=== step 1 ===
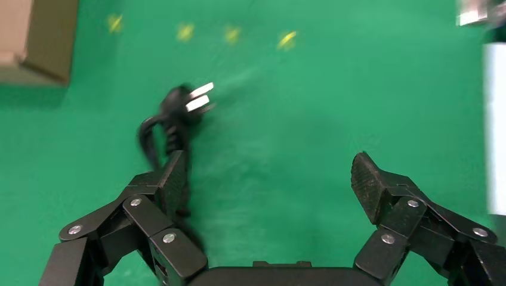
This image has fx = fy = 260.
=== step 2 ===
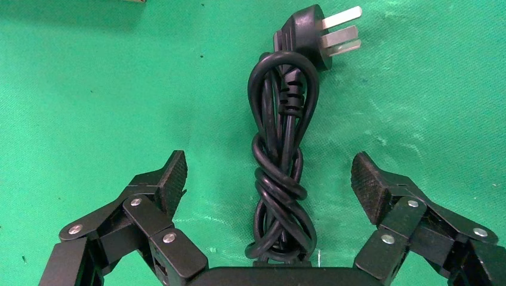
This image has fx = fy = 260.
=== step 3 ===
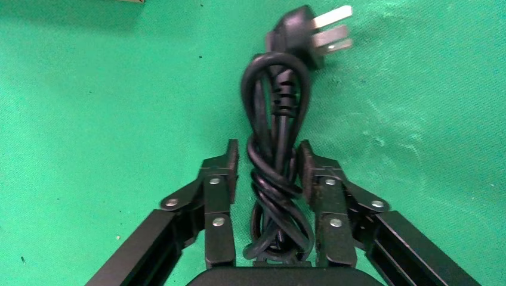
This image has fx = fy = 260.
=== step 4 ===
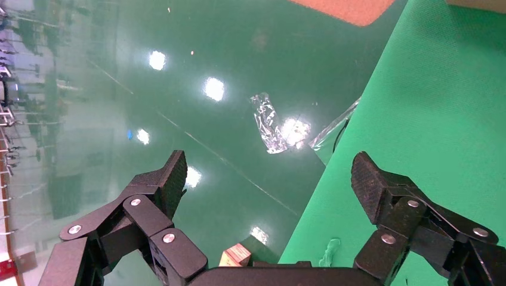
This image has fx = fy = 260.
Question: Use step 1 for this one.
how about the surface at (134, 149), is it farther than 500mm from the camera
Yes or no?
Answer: no

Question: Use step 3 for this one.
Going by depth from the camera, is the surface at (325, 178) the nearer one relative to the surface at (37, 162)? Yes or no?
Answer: yes

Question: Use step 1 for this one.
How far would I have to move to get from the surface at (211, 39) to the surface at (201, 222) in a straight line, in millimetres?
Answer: ~154mm

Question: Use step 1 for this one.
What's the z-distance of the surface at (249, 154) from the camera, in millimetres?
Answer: ~211mm

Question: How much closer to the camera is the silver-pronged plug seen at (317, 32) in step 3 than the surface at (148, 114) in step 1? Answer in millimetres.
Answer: 100mm

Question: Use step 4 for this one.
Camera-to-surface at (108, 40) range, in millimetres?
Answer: ~640mm

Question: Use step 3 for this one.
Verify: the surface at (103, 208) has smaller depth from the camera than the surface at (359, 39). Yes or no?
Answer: no

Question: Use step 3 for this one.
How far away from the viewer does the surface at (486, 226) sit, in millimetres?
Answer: ~136mm

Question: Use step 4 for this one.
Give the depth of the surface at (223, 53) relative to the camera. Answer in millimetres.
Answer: ~361mm

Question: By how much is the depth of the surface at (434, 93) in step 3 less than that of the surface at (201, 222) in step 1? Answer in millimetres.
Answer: 77mm

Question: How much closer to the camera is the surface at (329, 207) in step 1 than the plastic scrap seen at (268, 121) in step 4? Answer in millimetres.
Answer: 117mm

